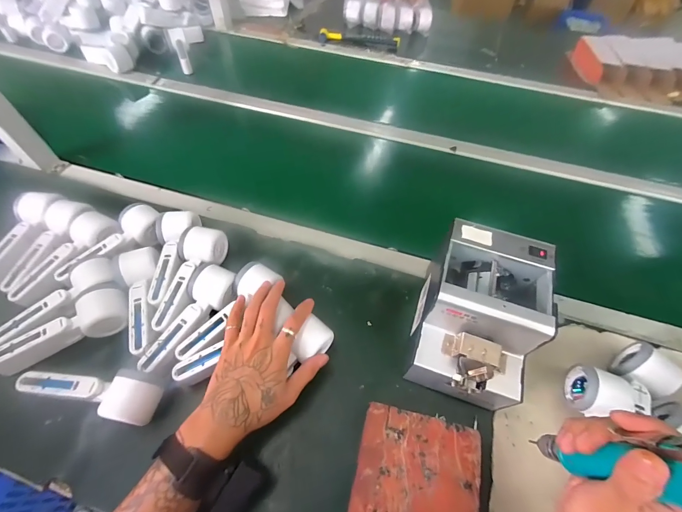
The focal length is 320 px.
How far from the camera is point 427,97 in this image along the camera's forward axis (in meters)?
1.092

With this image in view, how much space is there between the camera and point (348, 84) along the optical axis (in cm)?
120.7

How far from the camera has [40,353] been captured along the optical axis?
0.424 m

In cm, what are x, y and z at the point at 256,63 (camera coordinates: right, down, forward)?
(-30.0, -68.4, 114.9)

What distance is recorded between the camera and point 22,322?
426 mm

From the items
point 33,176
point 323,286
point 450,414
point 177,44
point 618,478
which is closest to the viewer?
point 618,478

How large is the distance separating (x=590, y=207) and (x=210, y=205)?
74.3 cm

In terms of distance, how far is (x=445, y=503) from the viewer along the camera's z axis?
1.103ft

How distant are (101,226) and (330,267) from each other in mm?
369

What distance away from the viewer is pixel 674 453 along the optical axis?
0.677 feet

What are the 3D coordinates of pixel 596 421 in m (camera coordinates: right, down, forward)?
(0.209, 0.135, 0.264)

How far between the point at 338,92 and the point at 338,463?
3.982 feet

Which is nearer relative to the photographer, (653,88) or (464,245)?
(464,245)

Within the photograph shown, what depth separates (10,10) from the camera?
2.959ft

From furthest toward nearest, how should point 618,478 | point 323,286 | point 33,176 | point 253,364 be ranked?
point 33,176, point 323,286, point 253,364, point 618,478

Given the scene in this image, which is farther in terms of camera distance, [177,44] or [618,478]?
[177,44]

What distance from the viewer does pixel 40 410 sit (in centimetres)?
40.8

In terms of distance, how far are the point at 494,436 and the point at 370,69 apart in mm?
1156

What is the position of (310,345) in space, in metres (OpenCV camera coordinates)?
(-0.039, 0.116, 0.421)

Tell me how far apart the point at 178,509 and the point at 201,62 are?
1218 millimetres

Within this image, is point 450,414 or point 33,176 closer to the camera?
point 450,414

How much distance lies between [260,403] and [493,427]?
0.294 m

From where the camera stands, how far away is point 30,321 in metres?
0.427
